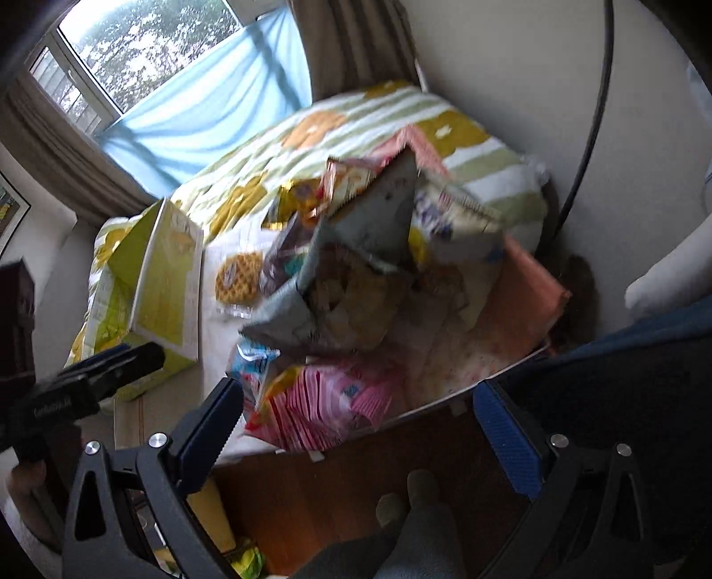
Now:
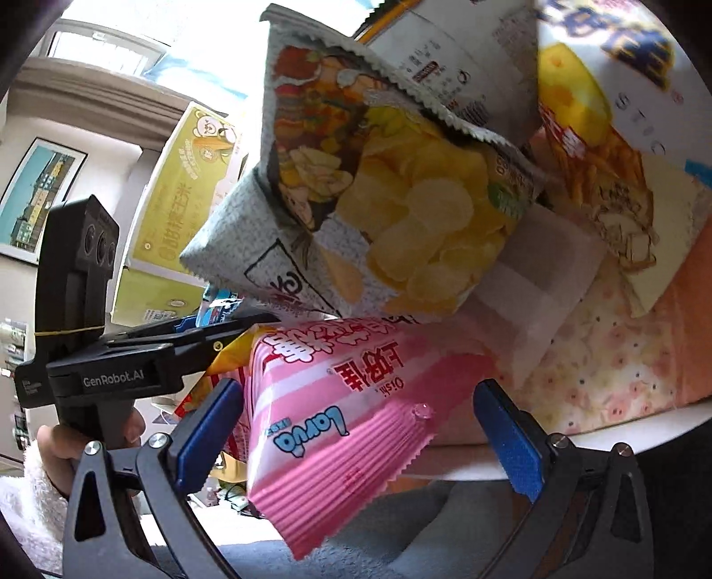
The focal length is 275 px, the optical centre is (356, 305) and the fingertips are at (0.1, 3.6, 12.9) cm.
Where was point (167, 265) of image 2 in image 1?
[161, 335]
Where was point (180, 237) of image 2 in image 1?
[168, 312]
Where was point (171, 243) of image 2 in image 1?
[162, 317]
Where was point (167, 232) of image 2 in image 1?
[159, 308]
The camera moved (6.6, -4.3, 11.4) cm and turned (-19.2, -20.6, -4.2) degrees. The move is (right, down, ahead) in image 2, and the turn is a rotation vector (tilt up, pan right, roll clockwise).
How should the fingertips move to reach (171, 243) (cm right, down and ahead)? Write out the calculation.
In image 1: (162, 317)
Lens distortion: noticeable, but triangulation still works here
With the camera's turn undone = (162, 317) rotated by (19.2, 20.6, 4.2) degrees = (282, 218)
Disparity in x = 282 − 171 = 111 px
Pixels from centre = 282 − 356 = -74 px
Depth = (focal length × move right − pixels from centre × move ahead) / disparity = (275 × 6.6 − (-74) × 11.4) / 111 = (1815 − (-843.6)) / 111 = 2658.6 / 111 = 24.0 cm
Right of the camera ≈ -19.8 cm
Down from the camera ≈ -6.6 cm
From the fingertips = (right, down, depth) − fingertips = (-19.8, -6.6, 24.0) − (0.1, 3.6, 12.9) = (-19.9, -10.2, 11.1) cm
Is that point where the fingertips would close? no
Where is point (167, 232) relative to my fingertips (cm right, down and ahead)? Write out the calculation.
In image 1: (159, 308)
Lens distortion: noticeable, but triangulation still works here
With the camera's turn undone = (159, 308) rotated by (19.2, 20.6, 4.2) degrees = (280, 209)
Disparity in x = 280 − 167 = 113 px
Pixels from centre = 280 − 356 = -76 px
Depth = (focal length × move right − pixels from centre × move ahead) / disparity = (275 × 6.6 − (-76) × 11.4) / 113 = (1815 − (-866.4)) / 113 = 2681.4 / 113 = 23.7 cm
Right of the camera ≈ -20.4 cm
Down from the camera ≈ -7.9 cm
From the fingertips = (right, down, depth) − fingertips = (-20.4, -7.9, 23.7) − (0.1, 3.6, 12.9) = (-20.5, -11.5, 10.8) cm
Is that point where the fingertips would close? no
